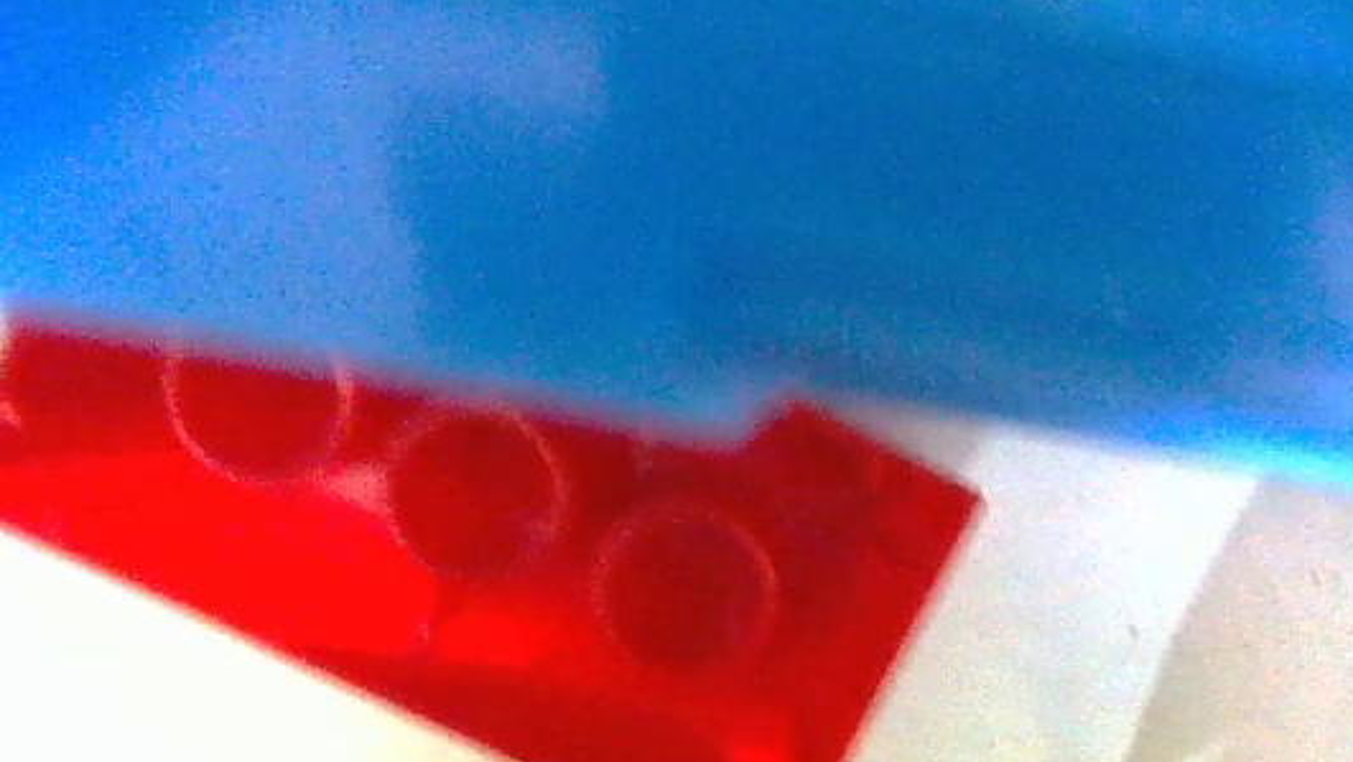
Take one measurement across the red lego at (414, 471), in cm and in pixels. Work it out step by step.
Real span ≈ 5.9 cm
Opposite edges: (133, 344), (881, 682)
Apparent span = √((881 - 133)² + (682 - 344)²) = 821 px
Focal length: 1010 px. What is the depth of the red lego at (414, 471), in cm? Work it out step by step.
Distance = focal length · real span / apparent span = 1010 · 5.9 / 821 = 7.3 cm
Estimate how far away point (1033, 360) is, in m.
0.08
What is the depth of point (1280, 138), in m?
0.08
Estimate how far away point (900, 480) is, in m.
0.07
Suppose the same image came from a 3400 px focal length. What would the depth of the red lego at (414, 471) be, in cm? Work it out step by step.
Distance = focal length · real span / apparent span = 3400 · 5.9 / 821 = 24.4 cm
